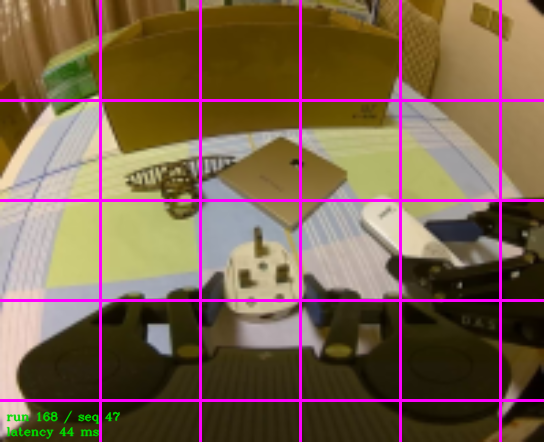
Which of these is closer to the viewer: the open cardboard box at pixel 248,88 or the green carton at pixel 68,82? the open cardboard box
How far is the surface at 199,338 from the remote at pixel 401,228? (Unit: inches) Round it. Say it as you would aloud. seven inches
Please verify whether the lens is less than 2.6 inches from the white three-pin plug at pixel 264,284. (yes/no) no
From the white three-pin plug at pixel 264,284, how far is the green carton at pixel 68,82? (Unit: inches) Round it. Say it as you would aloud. nineteen inches
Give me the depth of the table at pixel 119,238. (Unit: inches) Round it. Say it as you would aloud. seven inches
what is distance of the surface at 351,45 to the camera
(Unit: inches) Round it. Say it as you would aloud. eight inches
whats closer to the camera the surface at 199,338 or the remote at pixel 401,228 the surface at 199,338
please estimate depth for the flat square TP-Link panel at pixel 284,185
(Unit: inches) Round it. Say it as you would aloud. nine inches
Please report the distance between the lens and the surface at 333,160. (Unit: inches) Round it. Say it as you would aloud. ten inches
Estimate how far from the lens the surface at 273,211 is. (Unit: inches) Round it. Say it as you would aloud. eight inches
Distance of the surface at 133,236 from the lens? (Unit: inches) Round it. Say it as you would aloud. eight inches
